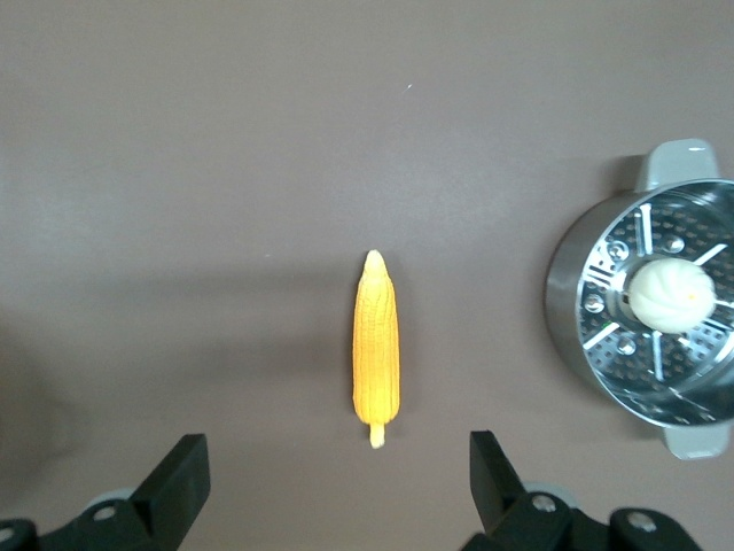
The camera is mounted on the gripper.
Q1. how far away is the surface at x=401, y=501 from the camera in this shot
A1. 50.6 cm.

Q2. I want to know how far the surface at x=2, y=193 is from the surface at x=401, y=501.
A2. 55.2 cm.

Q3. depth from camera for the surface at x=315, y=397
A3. 49.3 cm.

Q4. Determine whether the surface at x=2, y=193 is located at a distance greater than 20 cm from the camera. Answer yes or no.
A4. Yes.

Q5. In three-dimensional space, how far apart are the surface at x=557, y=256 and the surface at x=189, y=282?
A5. 39.4 cm.

